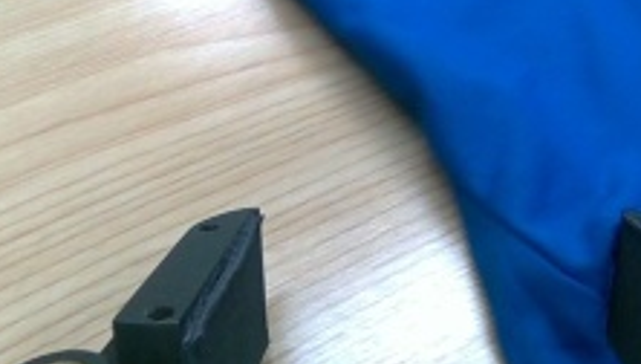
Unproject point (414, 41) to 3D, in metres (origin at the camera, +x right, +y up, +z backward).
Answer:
(0.020, 0.029, -0.130)

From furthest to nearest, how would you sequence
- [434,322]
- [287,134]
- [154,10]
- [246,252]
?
1. [154,10]
2. [287,134]
3. [434,322]
4. [246,252]

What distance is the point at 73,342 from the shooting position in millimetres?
115

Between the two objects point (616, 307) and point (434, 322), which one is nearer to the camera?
point (616, 307)

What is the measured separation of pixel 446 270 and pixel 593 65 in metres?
0.056

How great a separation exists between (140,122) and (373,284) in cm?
6.3

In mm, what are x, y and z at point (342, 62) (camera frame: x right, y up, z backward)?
(5, 27, -146)

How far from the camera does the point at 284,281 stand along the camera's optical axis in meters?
0.119

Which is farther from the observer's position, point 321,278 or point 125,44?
point 125,44

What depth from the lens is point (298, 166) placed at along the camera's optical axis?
13.3 cm

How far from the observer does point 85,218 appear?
0.129 m

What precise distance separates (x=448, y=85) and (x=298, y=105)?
36 millimetres

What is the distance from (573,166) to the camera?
0.363 ft

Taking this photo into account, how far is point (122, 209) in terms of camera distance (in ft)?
0.426

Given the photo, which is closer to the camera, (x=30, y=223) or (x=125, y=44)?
(x=30, y=223)

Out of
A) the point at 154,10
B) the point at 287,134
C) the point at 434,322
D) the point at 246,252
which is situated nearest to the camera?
the point at 246,252

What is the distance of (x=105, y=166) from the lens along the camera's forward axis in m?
0.136

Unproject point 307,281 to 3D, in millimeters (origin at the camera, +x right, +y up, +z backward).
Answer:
(-2, -19, -118)

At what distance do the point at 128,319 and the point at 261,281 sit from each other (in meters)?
0.027

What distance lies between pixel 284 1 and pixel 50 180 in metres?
0.069

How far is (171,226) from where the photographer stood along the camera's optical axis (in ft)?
0.416

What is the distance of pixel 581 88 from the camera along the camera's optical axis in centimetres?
12.6

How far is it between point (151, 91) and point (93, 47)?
0.068 feet
